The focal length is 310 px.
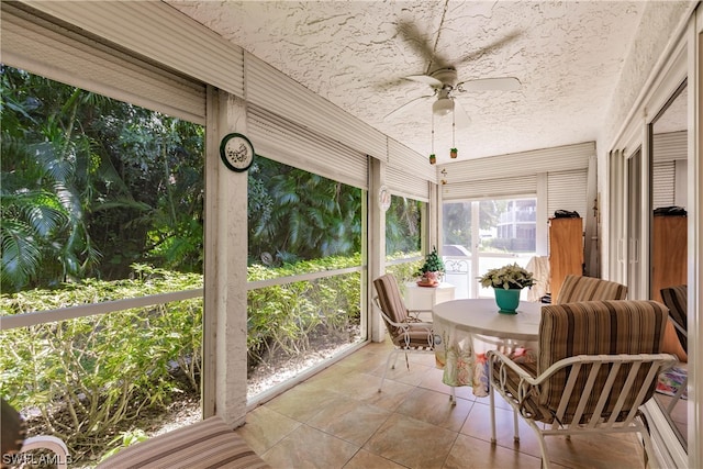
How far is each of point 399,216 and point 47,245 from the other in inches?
149

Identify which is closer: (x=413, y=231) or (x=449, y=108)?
(x=449, y=108)

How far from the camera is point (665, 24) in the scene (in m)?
1.43

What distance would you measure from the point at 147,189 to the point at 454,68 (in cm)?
221

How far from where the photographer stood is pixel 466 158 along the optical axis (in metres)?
4.89

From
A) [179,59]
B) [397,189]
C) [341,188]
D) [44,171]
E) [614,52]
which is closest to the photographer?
[44,171]

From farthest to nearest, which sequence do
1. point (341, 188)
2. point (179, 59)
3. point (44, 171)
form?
point (341, 188) → point (179, 59) → point (44, 171)

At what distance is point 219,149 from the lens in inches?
82.8

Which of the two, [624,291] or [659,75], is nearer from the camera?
[659,75]

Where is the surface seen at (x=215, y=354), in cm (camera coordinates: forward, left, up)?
(210, 94, -83)

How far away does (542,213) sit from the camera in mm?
4418

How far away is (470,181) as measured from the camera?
16.5 ft

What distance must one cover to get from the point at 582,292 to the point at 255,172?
8.67 feet

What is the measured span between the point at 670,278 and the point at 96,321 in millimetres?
3009

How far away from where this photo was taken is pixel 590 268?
12.0ft

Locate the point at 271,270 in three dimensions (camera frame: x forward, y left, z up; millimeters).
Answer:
(2578, 673, -306)

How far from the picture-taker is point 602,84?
2.49 m

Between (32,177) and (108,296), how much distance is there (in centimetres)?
66

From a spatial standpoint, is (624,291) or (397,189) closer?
(624,291)

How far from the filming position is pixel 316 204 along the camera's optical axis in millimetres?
3127

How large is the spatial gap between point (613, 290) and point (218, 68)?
292cm

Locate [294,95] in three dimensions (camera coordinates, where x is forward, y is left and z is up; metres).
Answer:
(2.47, 0.46, 1.13)

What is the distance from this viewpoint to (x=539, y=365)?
1.40 meters
